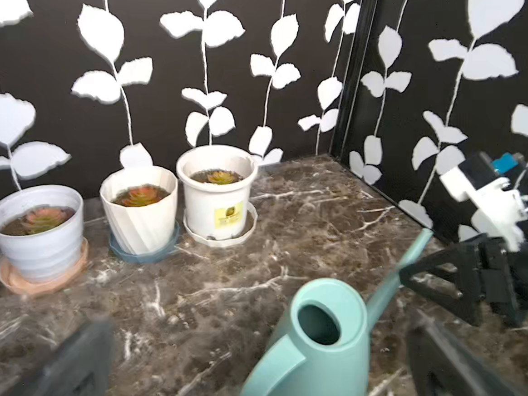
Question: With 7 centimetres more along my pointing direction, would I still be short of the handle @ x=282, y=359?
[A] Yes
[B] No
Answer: [A] Yes

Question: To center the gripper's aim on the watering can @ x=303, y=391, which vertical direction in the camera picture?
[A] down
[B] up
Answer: [A] down

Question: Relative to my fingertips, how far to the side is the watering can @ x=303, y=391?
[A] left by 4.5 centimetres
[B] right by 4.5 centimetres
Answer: [B] right by 4.5 centimetres

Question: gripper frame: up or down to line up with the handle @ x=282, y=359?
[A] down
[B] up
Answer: [A] down

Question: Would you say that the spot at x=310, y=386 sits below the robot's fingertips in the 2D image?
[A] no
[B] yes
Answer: [B] yes

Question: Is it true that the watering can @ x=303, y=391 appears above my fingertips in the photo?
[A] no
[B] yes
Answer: [A] no

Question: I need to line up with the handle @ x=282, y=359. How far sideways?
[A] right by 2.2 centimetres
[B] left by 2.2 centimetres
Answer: [A] right by 2.2 centimetres

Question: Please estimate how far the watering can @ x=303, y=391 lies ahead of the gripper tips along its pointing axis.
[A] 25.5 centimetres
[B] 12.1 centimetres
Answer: [B] 12.1 centimetres

